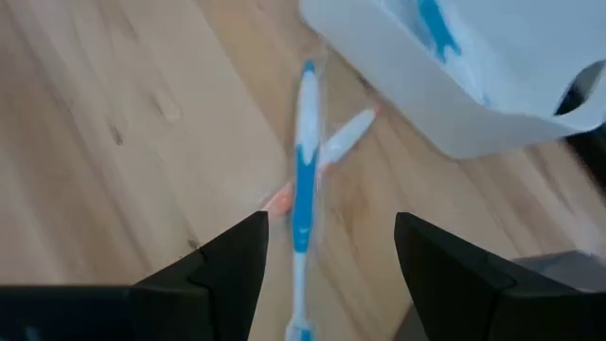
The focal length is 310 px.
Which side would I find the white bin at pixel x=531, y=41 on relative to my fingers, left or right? right
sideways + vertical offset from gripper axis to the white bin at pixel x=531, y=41 173mm to the right; 68mm up
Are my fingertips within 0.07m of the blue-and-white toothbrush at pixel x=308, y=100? no
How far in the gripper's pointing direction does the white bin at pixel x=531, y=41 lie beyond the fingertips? 170mm
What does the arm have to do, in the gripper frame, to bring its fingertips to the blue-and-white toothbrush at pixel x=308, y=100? 7mm to the left; 30mm up; 97mm forward
